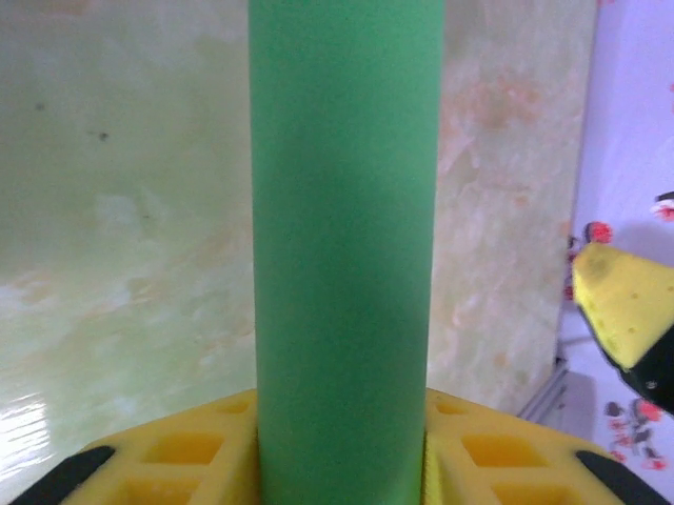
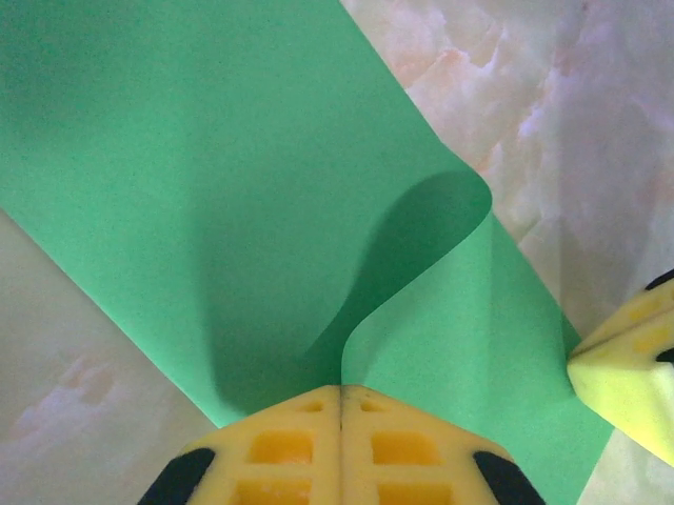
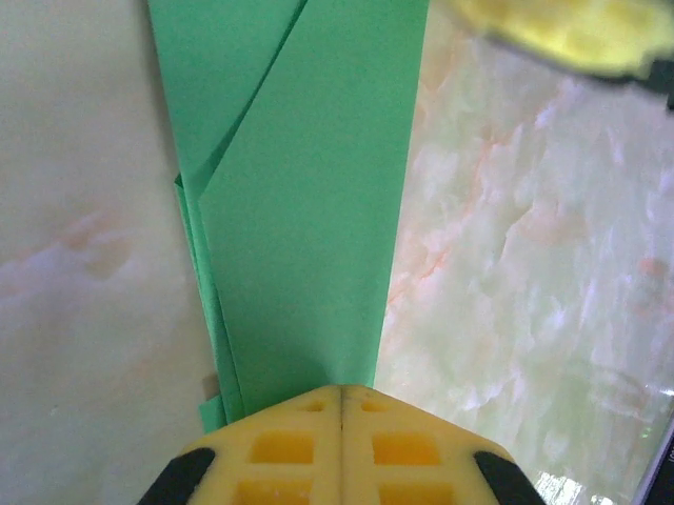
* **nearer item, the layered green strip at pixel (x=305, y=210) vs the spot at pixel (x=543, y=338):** the layered green strip at pixel (x=305, y=210)
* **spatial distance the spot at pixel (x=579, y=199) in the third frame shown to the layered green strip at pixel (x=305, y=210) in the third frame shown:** 13.9 cm
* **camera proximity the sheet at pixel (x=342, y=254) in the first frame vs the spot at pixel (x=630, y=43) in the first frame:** the sheet at pixel (x=342, y=254) in the first frame
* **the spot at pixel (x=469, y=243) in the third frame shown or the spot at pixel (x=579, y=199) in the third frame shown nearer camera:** the spot at pixel (x=469, y=243) in the third frame shown
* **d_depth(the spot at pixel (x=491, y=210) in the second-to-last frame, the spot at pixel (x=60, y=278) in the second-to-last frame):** 4.4 cm
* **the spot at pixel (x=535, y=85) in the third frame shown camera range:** 14.2 cm
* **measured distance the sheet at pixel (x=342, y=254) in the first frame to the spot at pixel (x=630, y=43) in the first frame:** 60.1 cm
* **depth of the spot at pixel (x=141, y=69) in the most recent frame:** 6.6 cm
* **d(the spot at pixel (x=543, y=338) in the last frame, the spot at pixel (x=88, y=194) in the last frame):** 16.1 cm
